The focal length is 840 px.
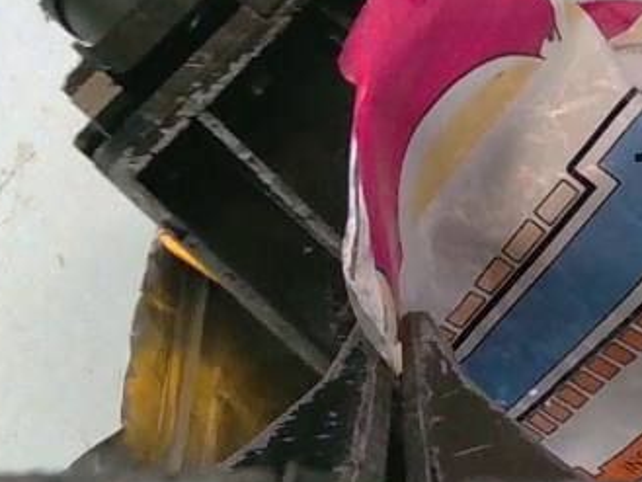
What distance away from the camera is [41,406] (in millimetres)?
381

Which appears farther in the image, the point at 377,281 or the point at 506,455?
the point at 377,281

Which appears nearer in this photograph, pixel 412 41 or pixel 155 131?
pixel 412 41

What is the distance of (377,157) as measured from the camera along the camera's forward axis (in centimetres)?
13.7

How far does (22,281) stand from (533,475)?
1.160ft

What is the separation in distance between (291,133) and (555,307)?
0.076 m

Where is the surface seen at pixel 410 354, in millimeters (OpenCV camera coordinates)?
(13, 16, 121)

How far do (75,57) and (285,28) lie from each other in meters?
0.259

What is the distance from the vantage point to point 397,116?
0.138 metres

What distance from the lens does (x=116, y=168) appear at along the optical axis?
184 mm

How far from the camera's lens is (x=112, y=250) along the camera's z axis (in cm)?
39.3

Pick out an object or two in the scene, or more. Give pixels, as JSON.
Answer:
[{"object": "yellow scoop", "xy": [180, 334]}]

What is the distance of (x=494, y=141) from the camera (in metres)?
0.144

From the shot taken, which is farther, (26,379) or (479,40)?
(26,379)

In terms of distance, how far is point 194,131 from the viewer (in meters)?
0.187

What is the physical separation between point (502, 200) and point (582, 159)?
0.051 feet

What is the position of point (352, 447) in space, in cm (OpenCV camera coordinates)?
(0.3, 2.1, 8.8)

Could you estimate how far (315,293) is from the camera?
191 mm
